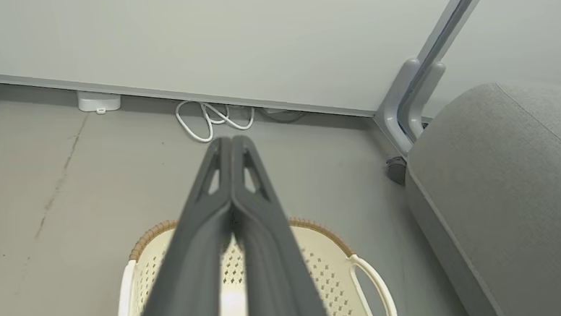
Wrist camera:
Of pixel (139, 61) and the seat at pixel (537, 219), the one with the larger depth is pixel (139, 61).
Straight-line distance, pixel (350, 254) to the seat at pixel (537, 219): 245 mm.
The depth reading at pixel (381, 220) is 783 mm.
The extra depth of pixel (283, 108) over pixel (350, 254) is 386 mm.
